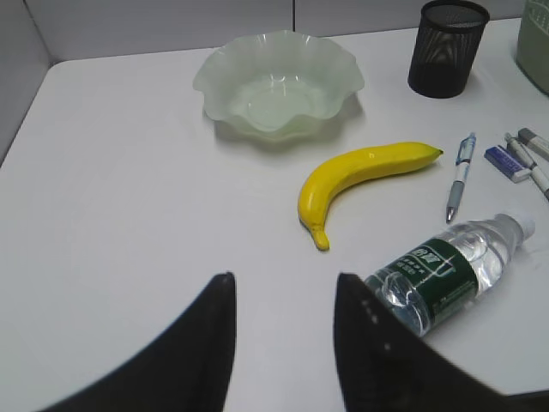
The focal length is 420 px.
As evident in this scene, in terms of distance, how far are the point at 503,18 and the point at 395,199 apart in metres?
0.469

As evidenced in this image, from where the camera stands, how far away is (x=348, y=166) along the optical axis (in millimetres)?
454

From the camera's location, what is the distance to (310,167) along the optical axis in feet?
1.624

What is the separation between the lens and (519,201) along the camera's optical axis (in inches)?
17.66

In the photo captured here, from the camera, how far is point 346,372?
0.336ft

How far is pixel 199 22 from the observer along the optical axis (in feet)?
2.172

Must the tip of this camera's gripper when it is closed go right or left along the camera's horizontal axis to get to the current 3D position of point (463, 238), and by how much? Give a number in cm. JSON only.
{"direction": "right", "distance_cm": 15.7}

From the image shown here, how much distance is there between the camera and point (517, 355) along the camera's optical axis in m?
0.342

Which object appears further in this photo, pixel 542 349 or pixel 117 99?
pixel 117 99

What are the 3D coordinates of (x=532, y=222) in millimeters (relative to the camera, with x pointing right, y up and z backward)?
(238, -30, -394)

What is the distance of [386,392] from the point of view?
0.070 m

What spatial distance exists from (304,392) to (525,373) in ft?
0.567

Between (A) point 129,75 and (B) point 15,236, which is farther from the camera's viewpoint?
(A) point 129,75

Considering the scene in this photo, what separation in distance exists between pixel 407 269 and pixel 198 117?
1.158 feet

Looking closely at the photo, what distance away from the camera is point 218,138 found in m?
0.538

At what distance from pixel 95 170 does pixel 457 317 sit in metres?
0.419

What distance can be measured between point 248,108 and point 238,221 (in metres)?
0.197

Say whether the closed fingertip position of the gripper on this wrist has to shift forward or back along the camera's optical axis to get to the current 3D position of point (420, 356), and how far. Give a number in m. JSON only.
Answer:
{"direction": "back", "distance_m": 0.043}

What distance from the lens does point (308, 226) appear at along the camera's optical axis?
42.4 centimetres

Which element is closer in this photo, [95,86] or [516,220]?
[516,220]

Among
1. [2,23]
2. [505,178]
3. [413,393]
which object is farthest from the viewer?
[2,23]

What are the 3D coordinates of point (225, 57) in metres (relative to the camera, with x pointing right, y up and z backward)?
(-0.069, 0.182, -0.582)

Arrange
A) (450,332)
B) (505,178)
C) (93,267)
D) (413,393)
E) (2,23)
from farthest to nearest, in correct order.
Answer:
(2,23), (505,178), (93,267), (450,332), (413,393)

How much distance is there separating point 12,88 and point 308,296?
0.477 m

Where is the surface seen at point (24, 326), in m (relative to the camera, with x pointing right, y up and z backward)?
(-0.221, -0.121, -0.376)

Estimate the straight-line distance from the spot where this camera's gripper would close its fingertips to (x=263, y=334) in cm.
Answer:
25.8

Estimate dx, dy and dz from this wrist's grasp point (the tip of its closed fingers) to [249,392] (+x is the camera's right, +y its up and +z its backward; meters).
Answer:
(-0.022, -0.126, -0.210)
